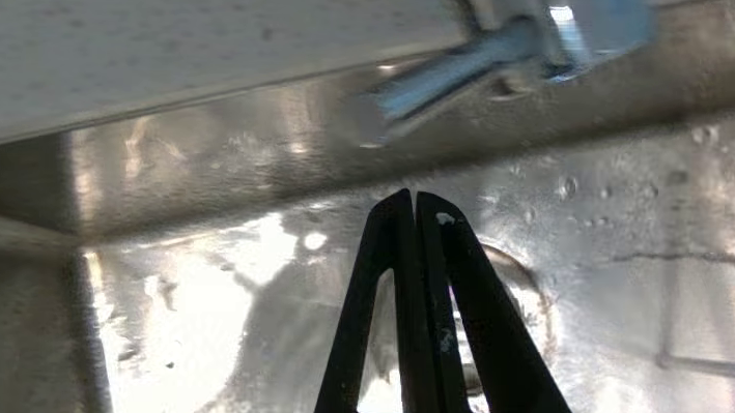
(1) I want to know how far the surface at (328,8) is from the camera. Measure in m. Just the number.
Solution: 0.236
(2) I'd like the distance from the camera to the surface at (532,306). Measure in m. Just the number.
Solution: 0.451
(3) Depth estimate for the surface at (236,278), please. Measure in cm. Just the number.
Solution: 45.4
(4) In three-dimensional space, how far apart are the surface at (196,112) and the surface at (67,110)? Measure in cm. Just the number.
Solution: 4.4
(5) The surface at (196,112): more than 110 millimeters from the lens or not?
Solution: Yes
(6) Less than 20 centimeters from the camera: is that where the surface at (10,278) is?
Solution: No
